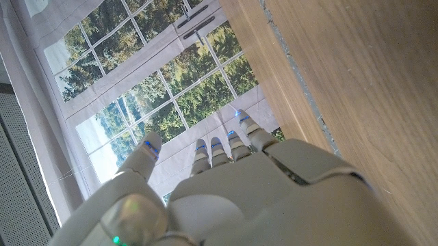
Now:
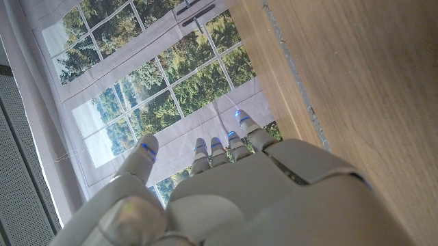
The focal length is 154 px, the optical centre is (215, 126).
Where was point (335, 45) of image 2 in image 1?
[348, 62]
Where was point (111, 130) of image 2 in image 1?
[115, 145]
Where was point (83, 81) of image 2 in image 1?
[86, 97]
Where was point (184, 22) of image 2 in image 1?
[185, 34]
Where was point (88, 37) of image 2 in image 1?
[90, 53]
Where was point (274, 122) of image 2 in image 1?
[279, 129]
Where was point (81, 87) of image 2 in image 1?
[84, 103]
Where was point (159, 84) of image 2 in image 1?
[163, 96]
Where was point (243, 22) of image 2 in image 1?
[243, 31]
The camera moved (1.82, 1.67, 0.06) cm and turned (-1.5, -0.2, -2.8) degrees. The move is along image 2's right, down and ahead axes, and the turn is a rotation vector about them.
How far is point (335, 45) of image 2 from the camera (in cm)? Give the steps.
Same point in image 1: (348, 62)
Lens distortion: small, but non-square pixels can throw off triangulation
Depth by eye ≈ 14.7 cm
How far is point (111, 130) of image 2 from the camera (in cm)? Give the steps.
Same point in image 1: (115, 145)
Lens distortion: small
With the camera's turn undone = (115, 145) rotated by (1.5, 0.2, 2.8) degrees = (115, 136)
Parallax in y = 136 - 130 = 6 px, too small to triangulate
Depth by eye ≈ 57.4 cm
